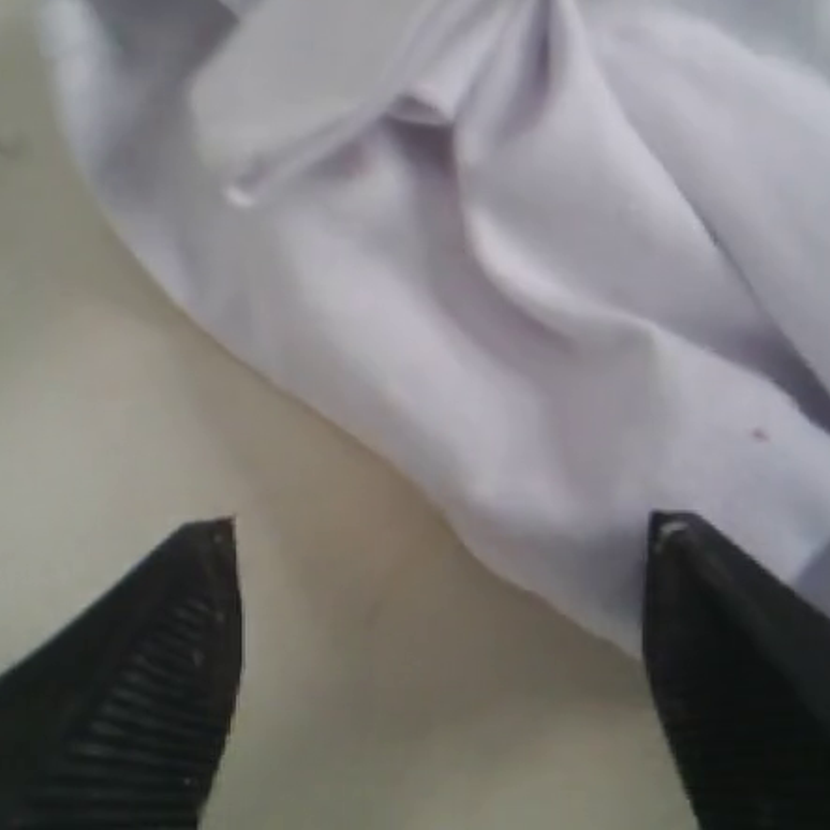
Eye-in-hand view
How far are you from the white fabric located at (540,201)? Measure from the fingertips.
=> About 58 mm.
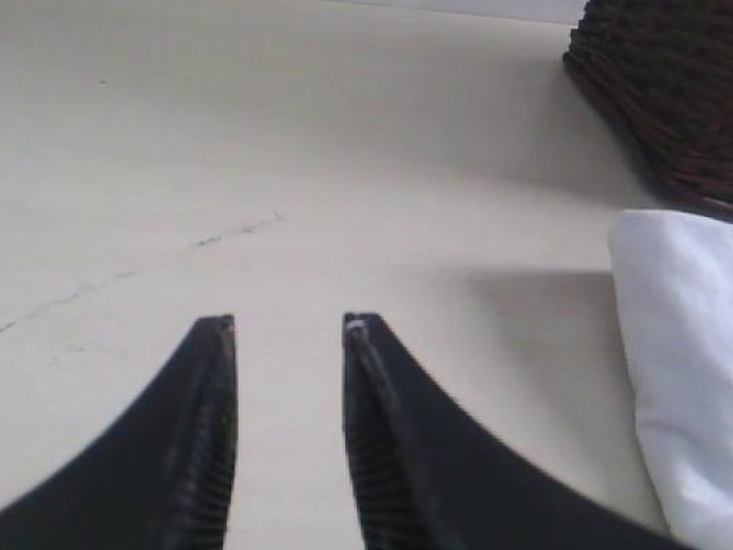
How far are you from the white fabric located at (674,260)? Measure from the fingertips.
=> About 275 mm.
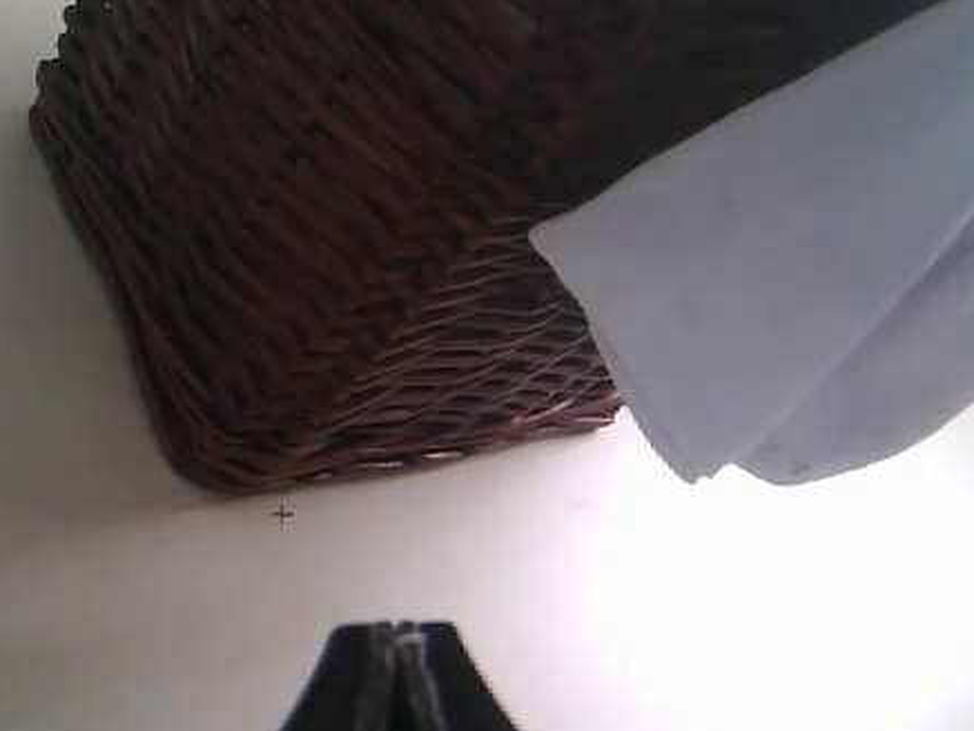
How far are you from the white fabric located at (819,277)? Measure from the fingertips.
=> About 205 mm.
